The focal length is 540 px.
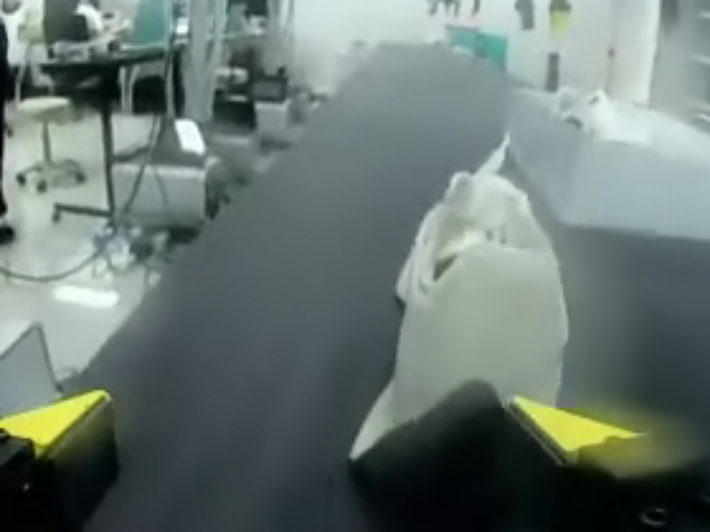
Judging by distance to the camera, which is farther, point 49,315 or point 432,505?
point 49,315

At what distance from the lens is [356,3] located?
408.6 centimetres

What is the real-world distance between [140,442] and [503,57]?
323.2cm

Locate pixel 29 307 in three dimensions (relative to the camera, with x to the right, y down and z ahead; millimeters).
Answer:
(-1104, 167, 1588)

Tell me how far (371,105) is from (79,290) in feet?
4.12

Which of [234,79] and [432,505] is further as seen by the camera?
[234,79]

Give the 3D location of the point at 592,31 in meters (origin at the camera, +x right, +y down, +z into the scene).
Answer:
(2.271, -2.127, 4.328)

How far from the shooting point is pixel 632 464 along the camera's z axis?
0.236 feet

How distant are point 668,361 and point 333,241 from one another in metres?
0.29

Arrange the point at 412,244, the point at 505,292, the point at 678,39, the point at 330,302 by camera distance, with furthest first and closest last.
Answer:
the point at 678,39, the point at 412,244, the point at 330,302, the point at 505,292

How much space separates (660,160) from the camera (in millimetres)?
503

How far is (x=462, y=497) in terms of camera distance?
0.23m

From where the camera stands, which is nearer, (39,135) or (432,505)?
(432,505)

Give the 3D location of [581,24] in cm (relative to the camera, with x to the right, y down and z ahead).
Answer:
(217.2, -219.6, 432.5)

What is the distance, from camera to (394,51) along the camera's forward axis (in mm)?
2695

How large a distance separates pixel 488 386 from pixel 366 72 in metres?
1.67

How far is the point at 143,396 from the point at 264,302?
0.12 metres

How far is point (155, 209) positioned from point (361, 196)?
1.73m

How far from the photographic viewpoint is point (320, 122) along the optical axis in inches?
36.71

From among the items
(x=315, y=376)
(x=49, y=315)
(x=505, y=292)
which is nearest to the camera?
(x=505, y=292)

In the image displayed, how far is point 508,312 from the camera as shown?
0.617 feet

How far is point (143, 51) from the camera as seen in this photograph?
7.022ft

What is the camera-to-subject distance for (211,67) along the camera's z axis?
224.6 centimetres
